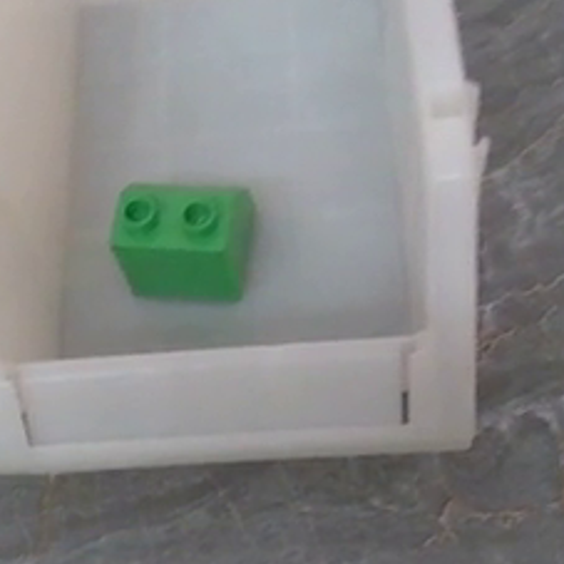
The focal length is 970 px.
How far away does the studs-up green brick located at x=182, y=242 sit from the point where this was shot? It's about 253 millimetres away.
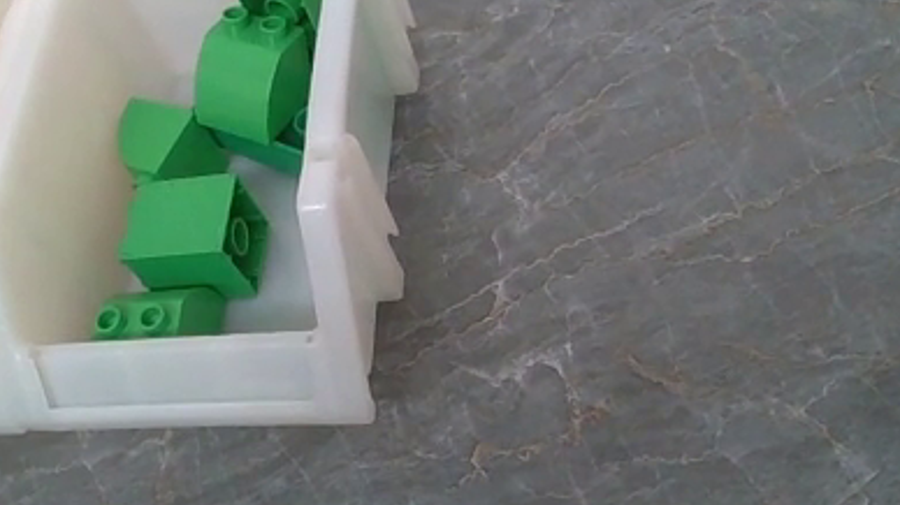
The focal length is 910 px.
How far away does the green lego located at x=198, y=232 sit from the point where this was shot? It's about 298 millimetres away.
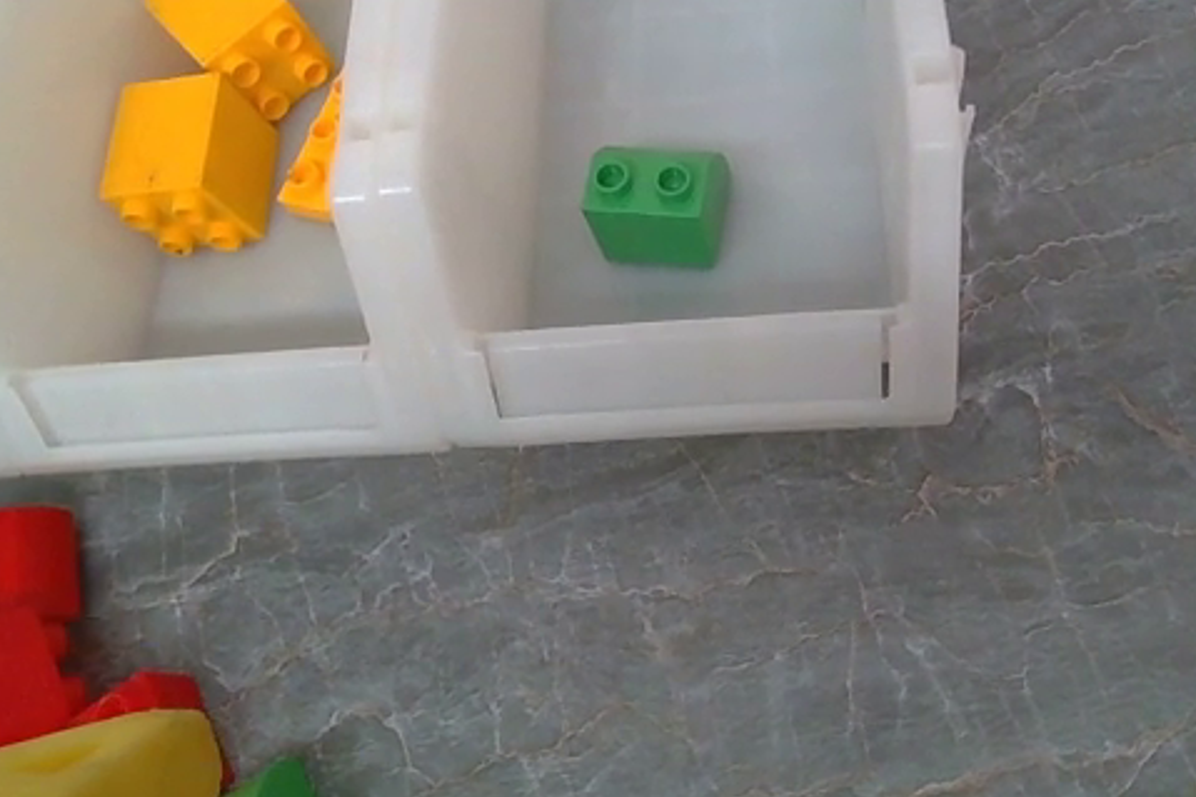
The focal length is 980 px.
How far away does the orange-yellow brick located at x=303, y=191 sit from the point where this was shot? It's about 285 millimetres away.
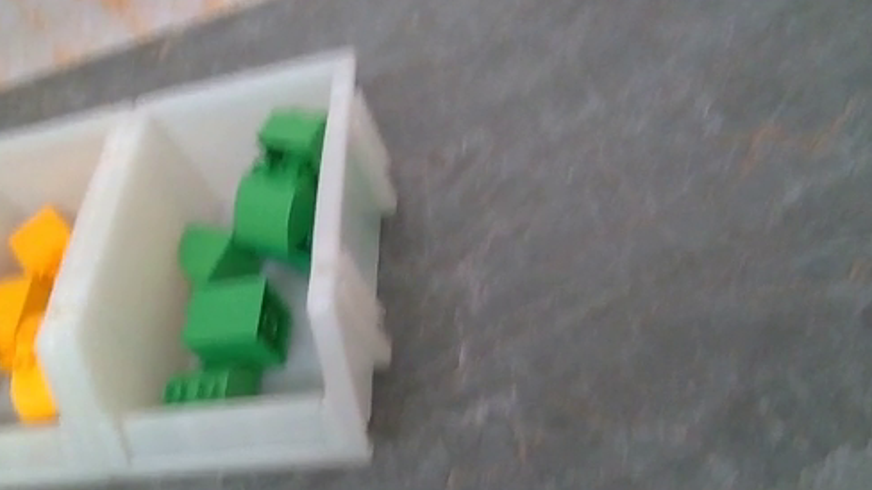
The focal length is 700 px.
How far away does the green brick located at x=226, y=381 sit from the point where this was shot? It's about 306 millimetres away.
